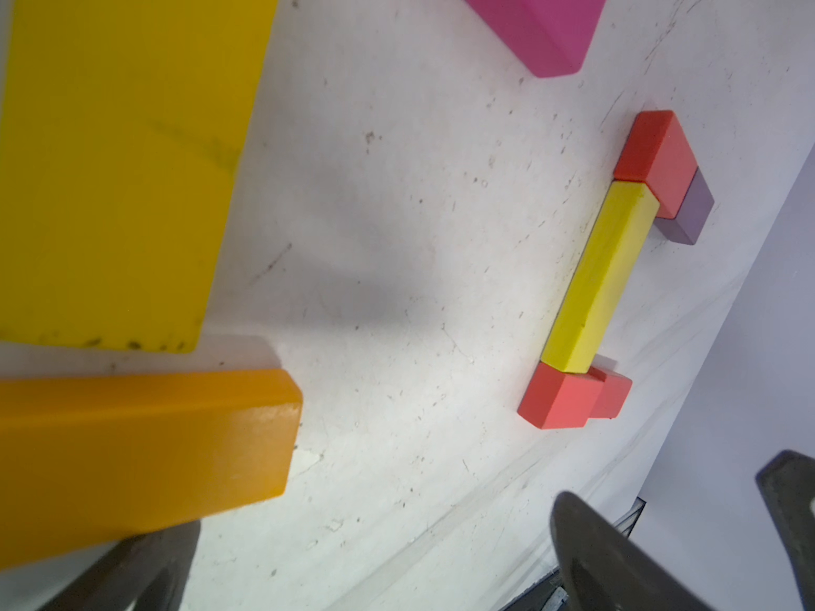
With respect to the fingers, the orange block at pixel (111, 465) is located on the left.
To be aimed dead at the orange block at pixel (111, 465), I should move in my camera view up.
Lining the jaws up with the long yellow block at pixel (122, 163) requires a translation of 3.9 cm left and 8.2 cm up.
